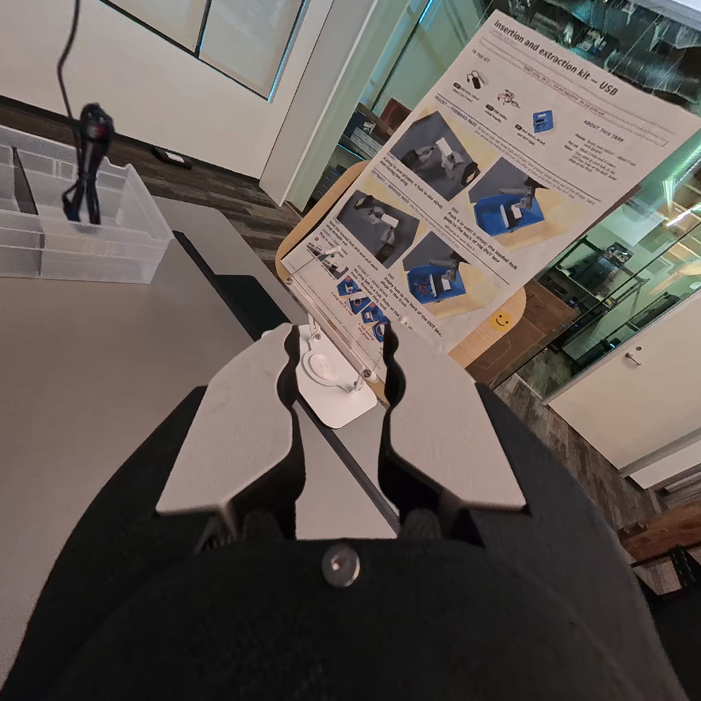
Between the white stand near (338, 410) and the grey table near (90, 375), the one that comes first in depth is the grey table.
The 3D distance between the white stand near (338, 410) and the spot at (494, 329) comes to 29 centimeters.
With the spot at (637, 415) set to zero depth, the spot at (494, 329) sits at -280 centimeters.
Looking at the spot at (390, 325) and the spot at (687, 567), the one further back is the spot at (687, 567).
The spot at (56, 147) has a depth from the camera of 46 centimeters.
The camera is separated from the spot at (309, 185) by 350 centimeters.
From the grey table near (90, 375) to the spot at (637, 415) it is 429 centimeters.
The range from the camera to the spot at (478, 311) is 40 centimeters.
